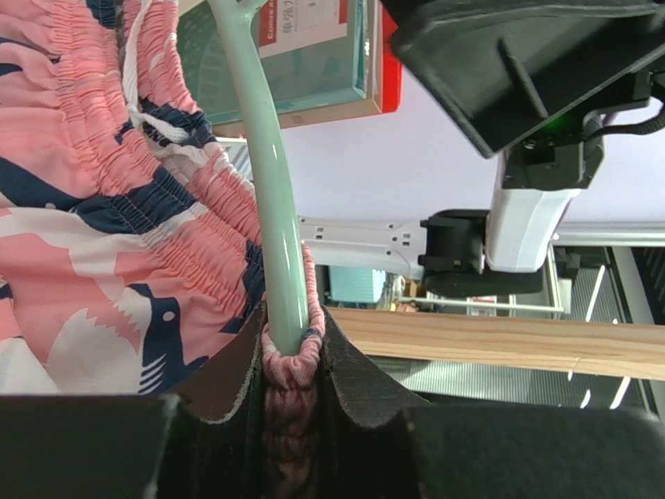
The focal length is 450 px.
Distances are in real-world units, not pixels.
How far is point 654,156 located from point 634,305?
13.905ft

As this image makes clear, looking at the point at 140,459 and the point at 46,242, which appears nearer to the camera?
the point at 140,459

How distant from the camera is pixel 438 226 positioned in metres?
0.547

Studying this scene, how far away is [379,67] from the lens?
1.530ft

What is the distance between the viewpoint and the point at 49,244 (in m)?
0.169

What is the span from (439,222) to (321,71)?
9.46 inches

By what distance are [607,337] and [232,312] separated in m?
0.192

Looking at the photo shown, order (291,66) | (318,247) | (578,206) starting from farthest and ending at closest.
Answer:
(578,206)
(318,247)
(291,66)

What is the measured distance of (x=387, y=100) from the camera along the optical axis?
1.674 feet

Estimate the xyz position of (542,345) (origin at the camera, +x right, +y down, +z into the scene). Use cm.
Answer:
(10.9, 5.0, 24.3)

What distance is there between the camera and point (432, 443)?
0.109 ft

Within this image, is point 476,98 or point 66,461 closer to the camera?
point 66,461

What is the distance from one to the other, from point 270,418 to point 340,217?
87.7cm

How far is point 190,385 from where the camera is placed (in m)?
0.080

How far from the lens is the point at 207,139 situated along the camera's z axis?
0.185 metres

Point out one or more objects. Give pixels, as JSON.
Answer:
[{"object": "shorts", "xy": [2, 207]}]

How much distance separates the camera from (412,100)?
2.391 feet

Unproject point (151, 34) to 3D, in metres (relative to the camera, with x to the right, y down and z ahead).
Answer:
(-0.082, -0.097, 0.197)
